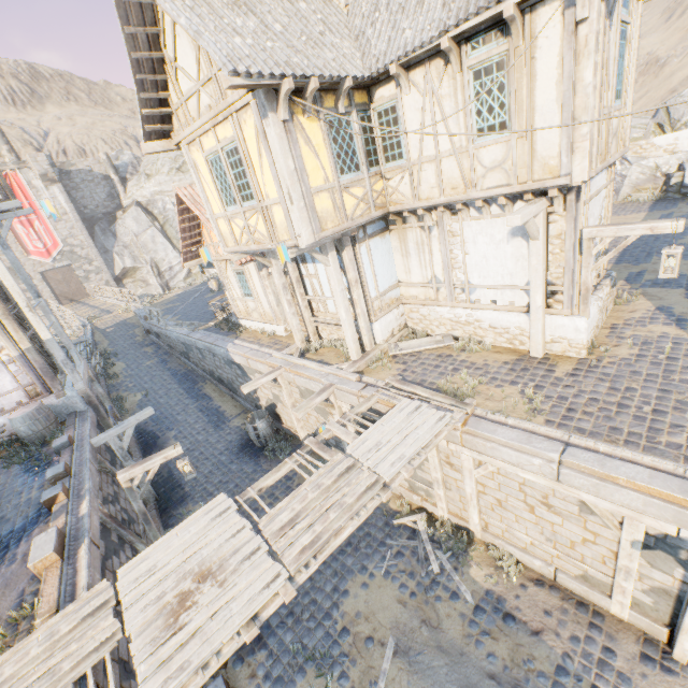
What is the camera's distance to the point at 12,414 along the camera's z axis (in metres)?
10.9

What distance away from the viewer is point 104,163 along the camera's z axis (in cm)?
4159

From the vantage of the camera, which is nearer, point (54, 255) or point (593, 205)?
point (593, 205)

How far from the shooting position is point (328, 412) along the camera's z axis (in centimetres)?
1077

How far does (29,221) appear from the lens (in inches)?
1401

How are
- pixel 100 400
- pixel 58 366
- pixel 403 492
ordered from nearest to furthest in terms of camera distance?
pixel 403 492
pixel 58 366
pixel 100 400

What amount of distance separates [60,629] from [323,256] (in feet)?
27.5

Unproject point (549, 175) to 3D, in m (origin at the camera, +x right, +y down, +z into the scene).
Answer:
(3.99, -3.26, 6.66)

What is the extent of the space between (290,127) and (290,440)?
10.2 m

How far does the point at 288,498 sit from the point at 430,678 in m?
4.24

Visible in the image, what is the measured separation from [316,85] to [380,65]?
177cm

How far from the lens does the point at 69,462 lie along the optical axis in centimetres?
932

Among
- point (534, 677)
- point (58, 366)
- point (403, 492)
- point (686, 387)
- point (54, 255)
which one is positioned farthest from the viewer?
point (54, 255)

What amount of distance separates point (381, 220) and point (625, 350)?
7022mm

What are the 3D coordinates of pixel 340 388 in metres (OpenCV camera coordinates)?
(-0.10, 1.24, 9.58)

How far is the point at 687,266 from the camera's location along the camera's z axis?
435 inches

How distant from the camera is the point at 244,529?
19.3ft

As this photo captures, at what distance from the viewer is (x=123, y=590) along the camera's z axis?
5414mm

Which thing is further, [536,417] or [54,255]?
[54,255]

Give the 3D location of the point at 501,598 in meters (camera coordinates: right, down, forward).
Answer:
(3.27, 5.28, 7.14)

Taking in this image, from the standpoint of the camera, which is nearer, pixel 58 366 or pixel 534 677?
pixel 534 677

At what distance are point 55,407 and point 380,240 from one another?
1242cm

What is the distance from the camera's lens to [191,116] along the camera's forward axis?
8.31 m
